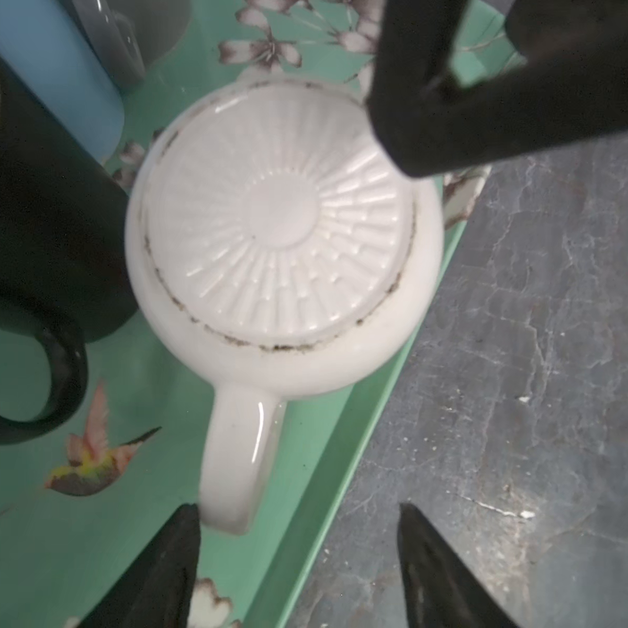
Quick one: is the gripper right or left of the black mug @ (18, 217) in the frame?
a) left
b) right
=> b
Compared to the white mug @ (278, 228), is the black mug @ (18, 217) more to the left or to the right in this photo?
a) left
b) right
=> a
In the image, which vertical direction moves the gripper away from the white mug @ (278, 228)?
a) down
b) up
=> a
